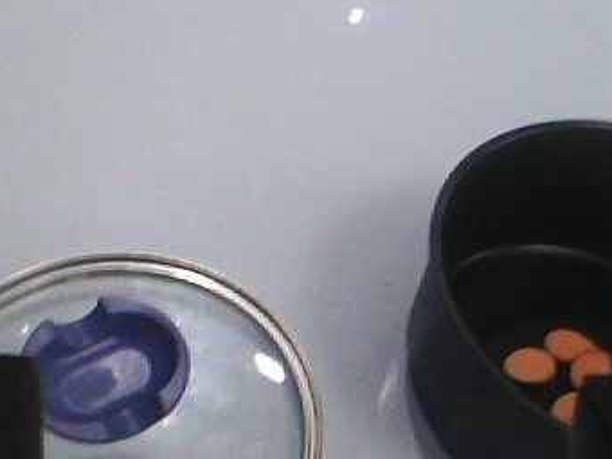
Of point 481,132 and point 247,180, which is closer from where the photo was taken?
point 247,180

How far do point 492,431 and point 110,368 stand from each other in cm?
14.3

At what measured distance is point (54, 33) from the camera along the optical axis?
51.3 cm

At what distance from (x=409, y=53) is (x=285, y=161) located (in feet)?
0.409

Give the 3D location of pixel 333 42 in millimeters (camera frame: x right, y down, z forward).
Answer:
(17, -114, 537)

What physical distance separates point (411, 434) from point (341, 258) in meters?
0.095

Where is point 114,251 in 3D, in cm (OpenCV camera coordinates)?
(-9.1, 1.0, 42.2)

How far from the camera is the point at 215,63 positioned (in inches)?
20.22

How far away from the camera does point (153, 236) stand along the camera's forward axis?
1.410 ft

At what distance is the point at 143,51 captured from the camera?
1.684 feet

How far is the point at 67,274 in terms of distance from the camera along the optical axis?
410mm

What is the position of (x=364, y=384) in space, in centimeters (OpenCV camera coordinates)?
(2.6, 6.8, 39.0)

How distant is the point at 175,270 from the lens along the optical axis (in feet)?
1.357

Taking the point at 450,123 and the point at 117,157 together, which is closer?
the point at 117,157

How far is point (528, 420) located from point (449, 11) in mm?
341

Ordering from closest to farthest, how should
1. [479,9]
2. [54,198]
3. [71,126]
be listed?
[54,198]
[71,126]
[479,9]

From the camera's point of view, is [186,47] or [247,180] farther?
[186,47]

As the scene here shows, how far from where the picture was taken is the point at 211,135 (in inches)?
18.72

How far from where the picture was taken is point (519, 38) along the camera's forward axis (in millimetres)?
560

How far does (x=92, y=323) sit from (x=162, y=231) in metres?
0.102

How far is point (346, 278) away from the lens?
424 millimetres

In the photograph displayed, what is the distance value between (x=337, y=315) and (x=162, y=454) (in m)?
0.101

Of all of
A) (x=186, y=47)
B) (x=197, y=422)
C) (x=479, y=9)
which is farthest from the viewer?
(x=479, y=9)
